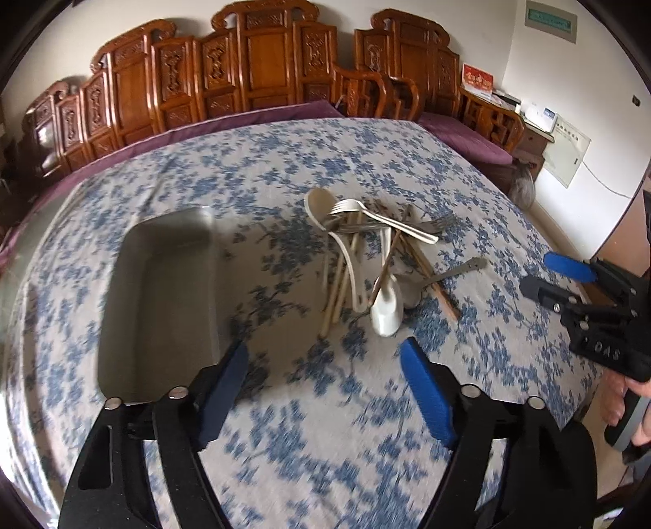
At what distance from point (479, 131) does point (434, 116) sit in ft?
0.964

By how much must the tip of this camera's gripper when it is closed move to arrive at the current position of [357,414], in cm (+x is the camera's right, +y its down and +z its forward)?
(2.7, 7.9, 5.3)

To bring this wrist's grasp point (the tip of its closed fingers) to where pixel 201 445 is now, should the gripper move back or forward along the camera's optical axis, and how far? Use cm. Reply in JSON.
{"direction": "back", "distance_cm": 7.5}

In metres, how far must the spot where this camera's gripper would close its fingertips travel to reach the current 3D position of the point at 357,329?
0.107

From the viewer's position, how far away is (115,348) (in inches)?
6.55

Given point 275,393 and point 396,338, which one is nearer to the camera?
point 275,393

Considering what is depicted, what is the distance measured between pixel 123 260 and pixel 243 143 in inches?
15.22

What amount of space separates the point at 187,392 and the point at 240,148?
0.512 meters

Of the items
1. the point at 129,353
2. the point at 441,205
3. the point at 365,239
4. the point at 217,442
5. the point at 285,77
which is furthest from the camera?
the point at 285,77

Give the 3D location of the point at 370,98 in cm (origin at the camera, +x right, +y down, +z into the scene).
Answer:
(16.4, -65.3, 73.5)

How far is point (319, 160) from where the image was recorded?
42.4cm

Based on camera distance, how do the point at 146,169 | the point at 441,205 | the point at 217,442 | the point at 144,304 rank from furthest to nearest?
the point at 146,169
the point at 441,205
the point at 144,304
the point at 217,442

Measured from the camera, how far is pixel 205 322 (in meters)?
0.225

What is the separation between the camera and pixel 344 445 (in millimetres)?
167

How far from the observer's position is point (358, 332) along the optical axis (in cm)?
23.0

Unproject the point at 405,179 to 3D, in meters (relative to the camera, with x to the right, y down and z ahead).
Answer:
(0.141, -0.172, 0.404)

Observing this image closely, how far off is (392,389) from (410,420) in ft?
0.112

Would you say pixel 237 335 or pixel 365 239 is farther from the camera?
pixel 365 239

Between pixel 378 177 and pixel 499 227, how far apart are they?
0.748 ft

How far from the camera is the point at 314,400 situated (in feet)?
0.624

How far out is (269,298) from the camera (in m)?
0.248

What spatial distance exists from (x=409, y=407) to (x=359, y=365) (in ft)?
0.195

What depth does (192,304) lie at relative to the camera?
23.6cm

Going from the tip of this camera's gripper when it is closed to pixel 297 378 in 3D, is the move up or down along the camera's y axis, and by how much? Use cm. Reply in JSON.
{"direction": "down", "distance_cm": 5.2}

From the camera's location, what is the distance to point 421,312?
245mm

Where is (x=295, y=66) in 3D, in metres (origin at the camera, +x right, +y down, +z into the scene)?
(-0.143, -1.017, 0.890)

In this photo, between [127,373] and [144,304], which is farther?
[144,304]
